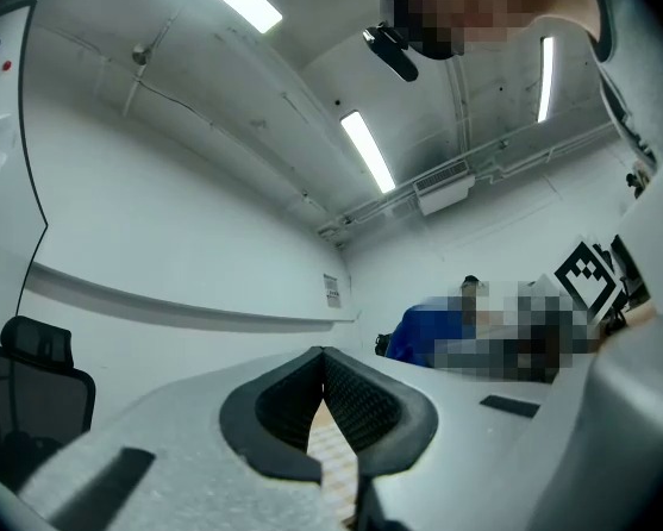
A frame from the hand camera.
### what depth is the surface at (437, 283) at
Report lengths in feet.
Estimated at 8.9 ft.

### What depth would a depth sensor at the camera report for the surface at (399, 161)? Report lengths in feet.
The depth is 7.9 ft.

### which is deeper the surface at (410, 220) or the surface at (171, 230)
I think the surface at (410, 220).

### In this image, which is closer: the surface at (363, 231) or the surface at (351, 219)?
The surface at (351, 219) is nearer.

